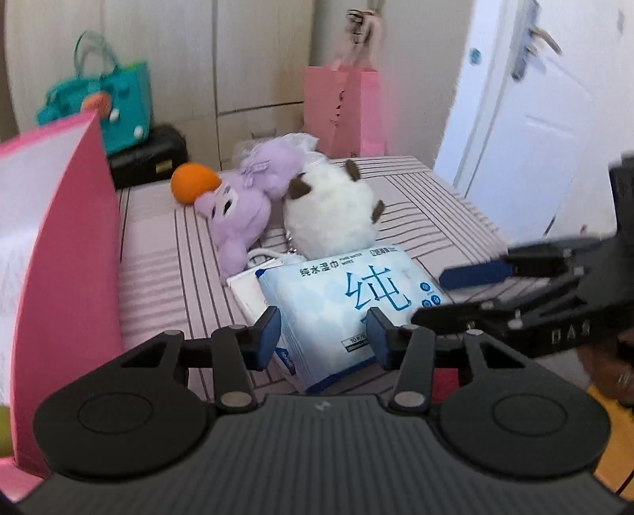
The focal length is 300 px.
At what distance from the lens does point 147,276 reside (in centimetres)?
21.0

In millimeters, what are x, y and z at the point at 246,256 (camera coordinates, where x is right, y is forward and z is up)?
(-55, 216, -8)

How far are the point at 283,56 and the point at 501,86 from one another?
721 millimetres

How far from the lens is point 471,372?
70 millimetres

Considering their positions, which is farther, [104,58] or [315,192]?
[104,58]

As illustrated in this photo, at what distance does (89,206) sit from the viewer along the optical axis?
15.8 centimetres

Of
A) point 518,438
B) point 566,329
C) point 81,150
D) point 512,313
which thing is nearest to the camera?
point 518,438

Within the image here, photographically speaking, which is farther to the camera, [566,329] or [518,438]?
[566,329]

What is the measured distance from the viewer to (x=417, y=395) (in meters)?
0.061

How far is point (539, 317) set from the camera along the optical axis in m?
0.103

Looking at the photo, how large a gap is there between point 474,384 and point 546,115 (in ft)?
3.015

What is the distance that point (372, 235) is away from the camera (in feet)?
0.726

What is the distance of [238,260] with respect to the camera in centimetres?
21.1

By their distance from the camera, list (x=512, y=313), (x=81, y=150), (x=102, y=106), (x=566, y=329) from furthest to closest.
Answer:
(x=102, y=106) → (x=81, y=150) → (x=512, y=313) → (x=566, y=329)

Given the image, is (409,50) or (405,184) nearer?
(405,184)

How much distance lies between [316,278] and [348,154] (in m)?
0.633

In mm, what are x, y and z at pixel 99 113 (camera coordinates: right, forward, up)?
(-529, 509, 315)

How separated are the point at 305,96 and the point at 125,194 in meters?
0.710

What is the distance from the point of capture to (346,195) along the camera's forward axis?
0.685ft

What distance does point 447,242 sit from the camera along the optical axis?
28.6 cm

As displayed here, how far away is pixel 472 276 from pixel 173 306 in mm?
219

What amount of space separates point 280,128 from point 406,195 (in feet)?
2.862

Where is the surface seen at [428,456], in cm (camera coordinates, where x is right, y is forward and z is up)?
(1.9, 3.9, -3.7)
